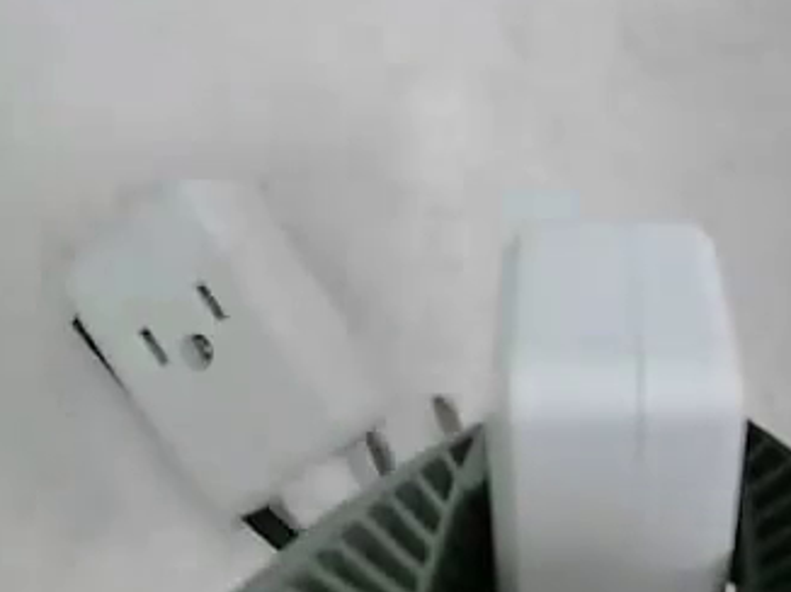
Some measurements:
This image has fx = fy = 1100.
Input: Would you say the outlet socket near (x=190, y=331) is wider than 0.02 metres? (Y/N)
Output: Y
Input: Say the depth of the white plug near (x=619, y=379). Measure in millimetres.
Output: I'd estimate 104 millimetres.
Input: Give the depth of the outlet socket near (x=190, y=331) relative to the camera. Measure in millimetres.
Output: Close to 169 millimetres.
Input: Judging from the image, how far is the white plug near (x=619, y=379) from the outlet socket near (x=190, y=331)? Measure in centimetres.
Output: I'd say 8.9 centimetres.
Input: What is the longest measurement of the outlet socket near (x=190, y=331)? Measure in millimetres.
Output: My estimate is 50 millimetres.
